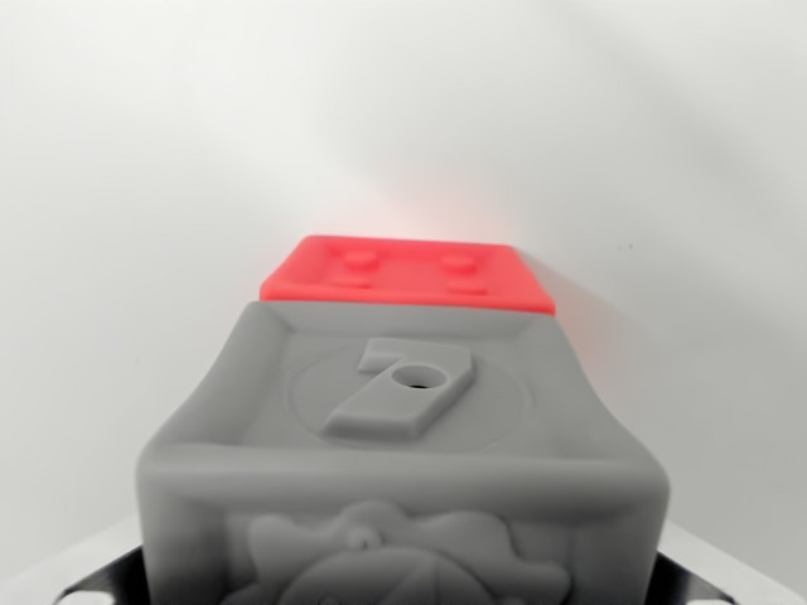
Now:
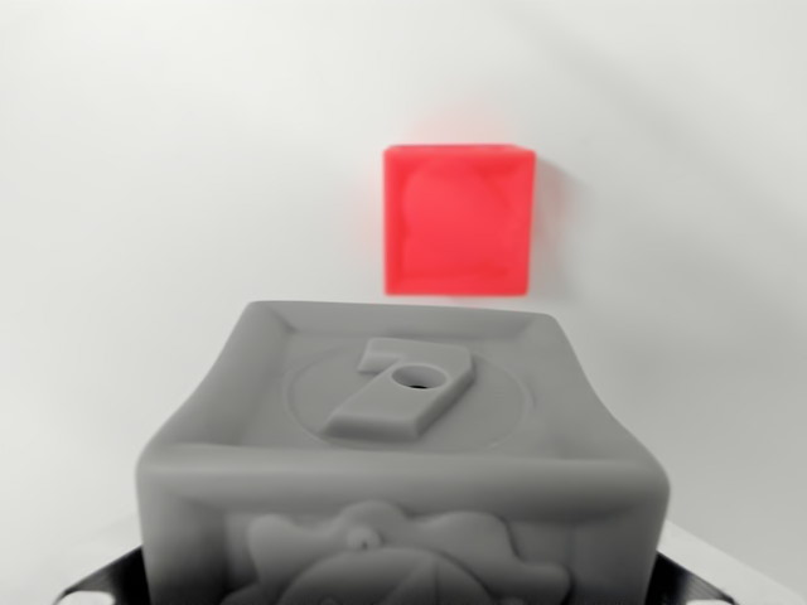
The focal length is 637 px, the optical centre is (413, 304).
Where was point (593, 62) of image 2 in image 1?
[659, 115]
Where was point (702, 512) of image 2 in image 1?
out of view
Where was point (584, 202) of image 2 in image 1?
[627, 341]
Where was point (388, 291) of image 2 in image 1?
hidden
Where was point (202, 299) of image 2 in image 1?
out of view
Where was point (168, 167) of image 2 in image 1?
out of view
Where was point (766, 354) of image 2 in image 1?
out of view
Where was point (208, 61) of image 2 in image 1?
out of view
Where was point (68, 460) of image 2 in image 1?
out of view
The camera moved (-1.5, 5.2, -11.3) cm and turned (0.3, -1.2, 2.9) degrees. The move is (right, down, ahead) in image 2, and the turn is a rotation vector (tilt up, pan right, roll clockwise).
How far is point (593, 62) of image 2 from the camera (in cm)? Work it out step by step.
In image 1: (659, 115)
Lens distortion: small
Without the rotation = (659, 115) rotated by (-0.3, 1.2, -2.9) degrees = (664, 104)
Disparity in x = 664 - 593 = 71 px
Pixels from centre = 664 - 413 = 251 px
Depth = (focal length * move right - pixels from centre * move ahead) / disparity = (637 * (-1.5) - 251 * (-11.3)) / 71 = (-955.5 - (-2836.3)) / 71 = 1880.8 / 71 = 26.5 cm
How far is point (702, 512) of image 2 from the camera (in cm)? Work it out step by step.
In image 1: out of view, so can't triangulate
Estimated depth: about 32.4 cm
